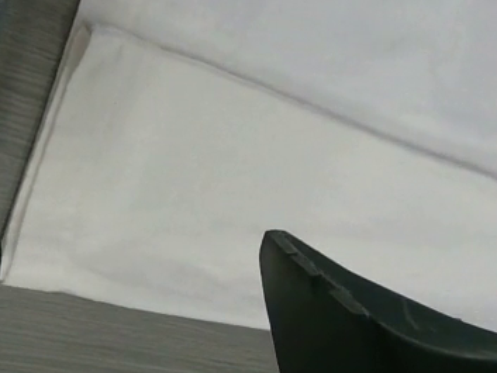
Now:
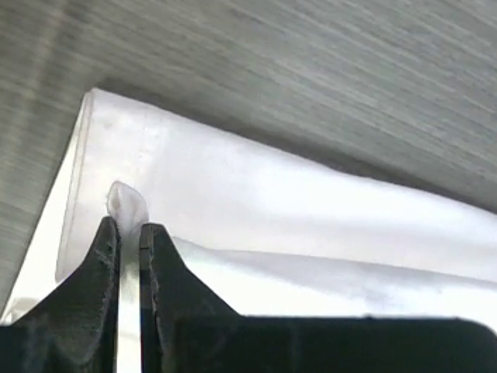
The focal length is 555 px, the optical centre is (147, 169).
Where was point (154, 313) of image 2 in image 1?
on the gripper
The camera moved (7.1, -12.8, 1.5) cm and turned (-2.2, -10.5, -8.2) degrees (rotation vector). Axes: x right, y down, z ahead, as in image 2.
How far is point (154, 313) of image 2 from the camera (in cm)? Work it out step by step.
In image 1: it moves with the camera, so can't triangulate
Depth ~ 8.8 cm
